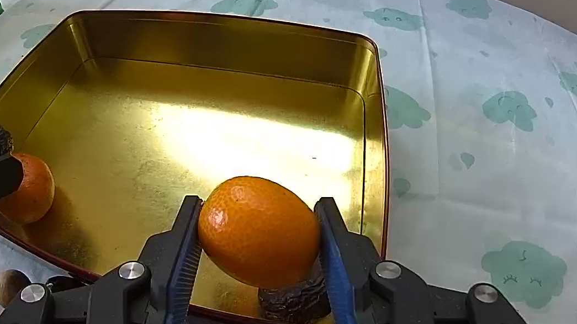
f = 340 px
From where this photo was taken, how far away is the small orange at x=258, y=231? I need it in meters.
0.093 m
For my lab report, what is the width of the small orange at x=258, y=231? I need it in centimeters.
3.8 cm
